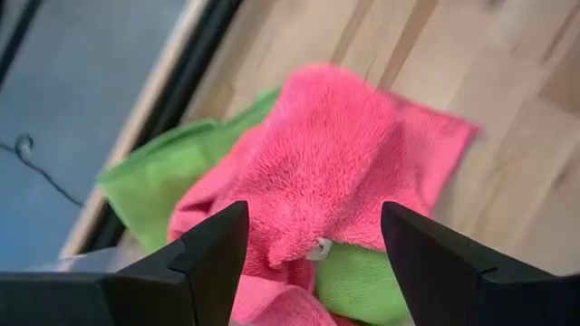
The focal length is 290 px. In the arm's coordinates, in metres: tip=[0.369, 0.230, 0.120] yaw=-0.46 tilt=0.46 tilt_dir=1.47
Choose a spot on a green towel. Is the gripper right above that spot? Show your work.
Green towel: pixel (146, 184)
Going straight down, the gripper lands at: (328, 206)
Offset right in the image ≈ -0.128 m
Offset up in the image ≈ 0.013 m
Image right, in the arm's axes = (cos(yaw), sin(yaw)) = (cos(-0.46), sin(-0.46)) = (0.896, -0.444)
Image up, in the arm's axes = (-sin(yaw), cos(yaw)) = (0.444, 0.896)
Move = offset right × image right + offset up × image up = -0.128 × (0.896, -0.444) + 0.013 × (0.444, 0.896) = (-0.109, 0.068) m
Goal = tip + move = (0.369, 0.230) + (-0.109, 0.068) = (0.260, 0.298) m
Distance to move = √((-0.109)² + 0.068²) = 0.128 m
Lined up (within 0.02 m)? 0.128 ≥ 0.02, so no
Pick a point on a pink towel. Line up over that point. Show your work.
Pink towel: pixel (349, 149)
Going straight down, the gripper lands at: (328, 206)
Offset right in the image ≈ 0.013 m
Offset up in the image ≈ 0.033 m
Image right, in the arm's axes = (cos(yaw), sin(yaw)) = (cos(-0.46), sin(-0.46)) = (0.896, -0.444)
Image up, in the arm's axes = (-sin(yaw), cos(yaw)) = (0.444, 0.896)
Move = offset right × image right + offset up × image up = 0.013 × (0.896, -0.444) + 0.033 × (0.444, 0.896) = (0.026, 0.024) m
Goal = tip + move = (0.369, 0.230) + (0.026, 0.024) = (0.395, 0.254) m
Distance to move = √(0.026² + 0.024²) = 0.035 m
Lined up to begin with (within 0.02 m)? 0.035 ≥ 0.02, so no
